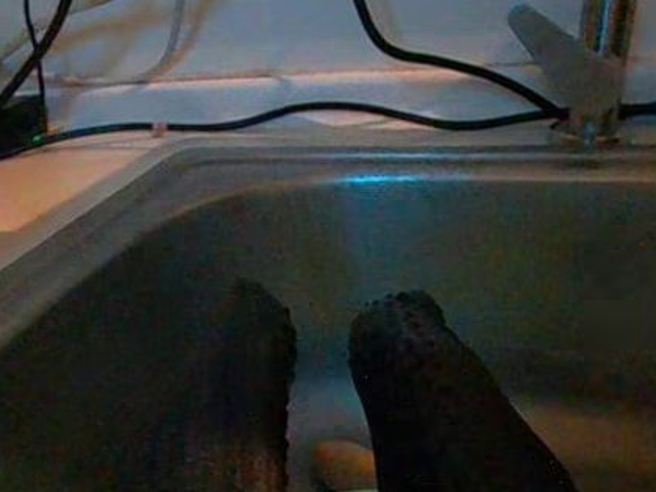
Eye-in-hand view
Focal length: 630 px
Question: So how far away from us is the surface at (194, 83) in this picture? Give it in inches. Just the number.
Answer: 18.1

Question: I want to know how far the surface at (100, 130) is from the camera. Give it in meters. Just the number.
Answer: 0.468

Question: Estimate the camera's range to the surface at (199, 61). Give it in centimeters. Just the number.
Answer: 45.5

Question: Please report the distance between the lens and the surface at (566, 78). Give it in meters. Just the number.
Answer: 0.334

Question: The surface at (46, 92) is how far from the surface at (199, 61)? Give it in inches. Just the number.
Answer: 5.2

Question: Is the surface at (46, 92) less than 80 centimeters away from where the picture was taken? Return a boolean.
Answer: true

